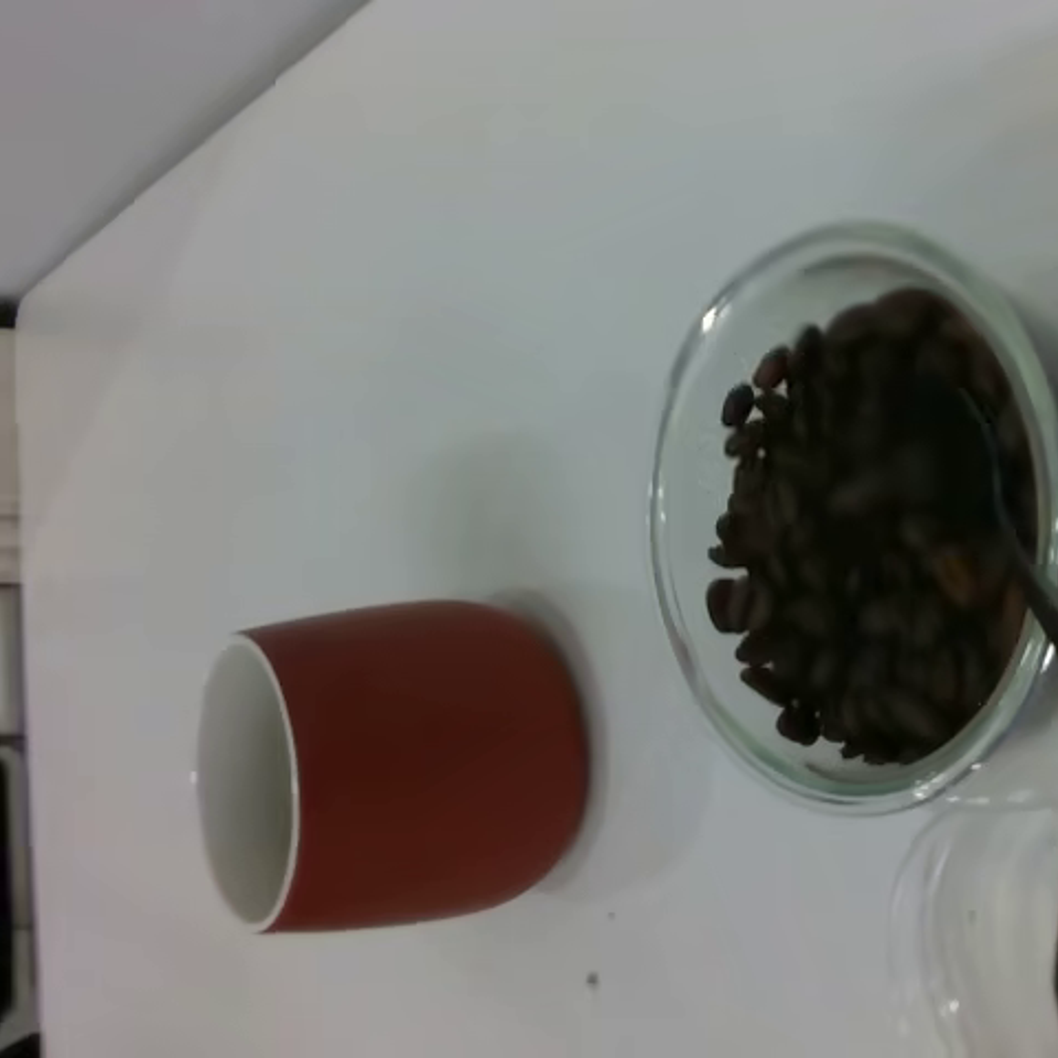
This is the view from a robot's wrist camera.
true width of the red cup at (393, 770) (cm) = 11.1
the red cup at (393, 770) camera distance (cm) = 34.4
